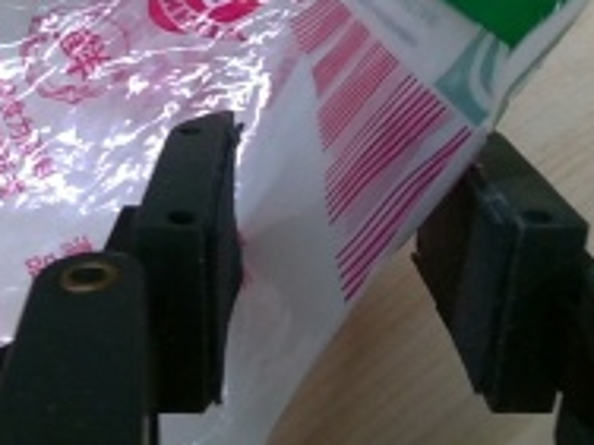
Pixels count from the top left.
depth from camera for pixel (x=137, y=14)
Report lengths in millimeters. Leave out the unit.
113
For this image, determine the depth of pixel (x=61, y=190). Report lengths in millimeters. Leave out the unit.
107
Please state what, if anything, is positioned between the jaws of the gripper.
The edge of a shiny plastic package with pinkish-red printing is between the jaws.
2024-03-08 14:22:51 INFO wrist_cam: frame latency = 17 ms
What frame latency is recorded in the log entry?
The recorded frame latency is 17 ms.
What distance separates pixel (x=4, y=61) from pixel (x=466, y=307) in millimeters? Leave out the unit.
80
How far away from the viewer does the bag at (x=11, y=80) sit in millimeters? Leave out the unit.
107
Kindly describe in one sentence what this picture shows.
The picture shows two black gripper jaws on either side of a glossy white plastic package with pinkish-red markings and a green area, above a light wood-grain surface.
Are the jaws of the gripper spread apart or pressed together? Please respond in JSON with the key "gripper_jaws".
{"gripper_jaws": "spread apart"}
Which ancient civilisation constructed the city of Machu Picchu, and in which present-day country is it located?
Machu Picchu was constructed by the Inca civilisation in what is now Peru.
